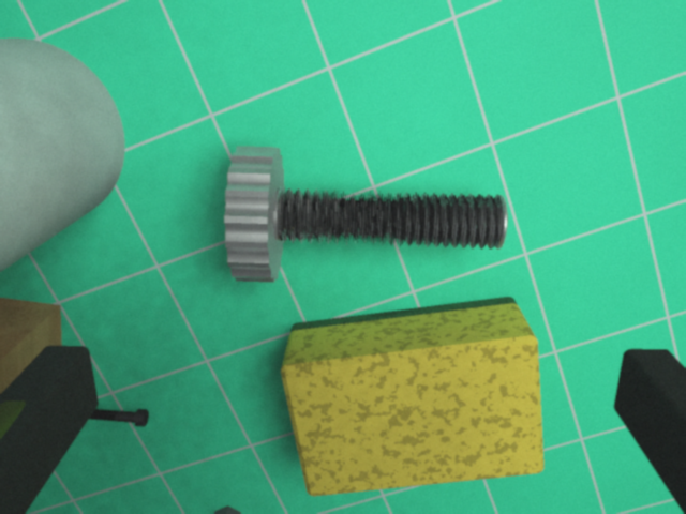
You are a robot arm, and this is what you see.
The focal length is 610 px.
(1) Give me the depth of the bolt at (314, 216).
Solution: approximately 210 mm
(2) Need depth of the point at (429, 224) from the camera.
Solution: approximately 211 mm
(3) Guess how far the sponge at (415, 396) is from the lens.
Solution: approximately 227 mm
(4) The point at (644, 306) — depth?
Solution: approximately 252 mm
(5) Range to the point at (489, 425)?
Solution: approximately 231 mm
